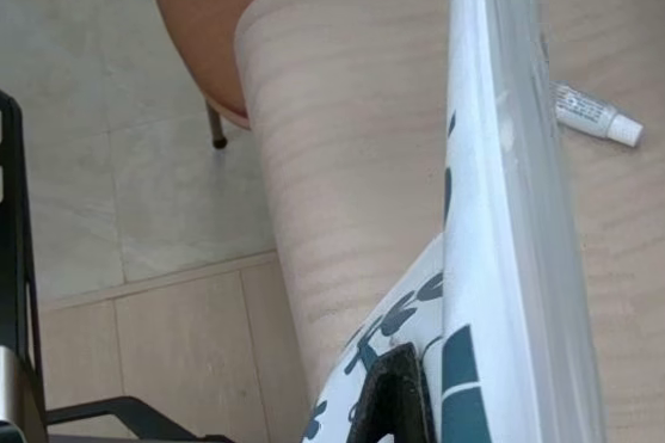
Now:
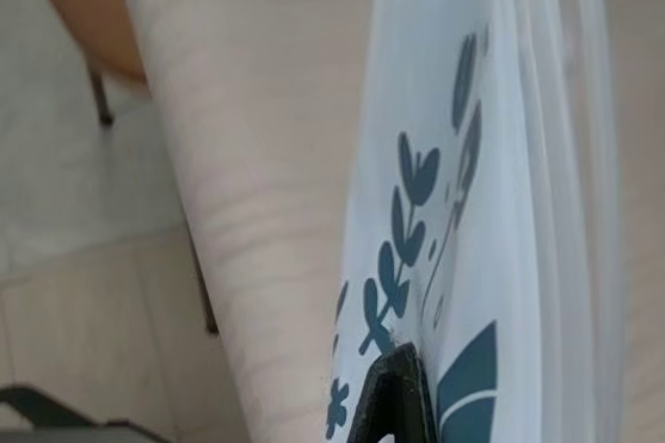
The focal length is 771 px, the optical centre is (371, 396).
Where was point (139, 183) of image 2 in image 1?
[247, 203]
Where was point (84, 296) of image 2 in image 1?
[190, 311]
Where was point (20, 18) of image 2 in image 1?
[146, 45]
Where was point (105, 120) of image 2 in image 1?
[219, 143]
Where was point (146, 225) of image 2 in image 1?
[252, 244]
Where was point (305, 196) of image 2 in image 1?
[391, 262]
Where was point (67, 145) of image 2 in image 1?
[182, 166]
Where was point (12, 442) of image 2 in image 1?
out of view
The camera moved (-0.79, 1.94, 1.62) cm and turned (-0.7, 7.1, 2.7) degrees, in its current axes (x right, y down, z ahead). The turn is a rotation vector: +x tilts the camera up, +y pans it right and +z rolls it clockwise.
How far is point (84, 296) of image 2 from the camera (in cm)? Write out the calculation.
In image 1: (190, 311)
Lens distortion: small
Corrected for the turn = (190, 311) rotated by (0.7, -7.1, -2.7) degrees = (81, 309)
Shift in y = 309 − 296 = 13 px
Pixels from centre = 309 − 396 = -87 px
Depth = (focal length × move down − pixels from centre × move ahead) ÷ shift = (771 × 1.94 − (-87) × 1.62) ÷ 13 = (1495.74 − (-140.94)) ÷ 13 = 1636.68 ÷ 13 = 125.9 cm
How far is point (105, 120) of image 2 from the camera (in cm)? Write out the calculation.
In image 1: (219, 143)
Lens distortion: small
Corrected for the turn = (219, 143) rotated by (0.7, -7.1, -2.7) degrees = (103, 134)
Shift in y = 134 − 120 = 14 px
Pixels from centre = 134 − 396 = -262 px
Depth = (focal length × move down − pixels from centre × move ahead) ÷ shift = (771 × 1.94 − (-262) × 1.62) ÷ 14 = (1495.74 − (-424.44)) ÷ 14 = 1920.18 ÷ 14 = 137.2 cm
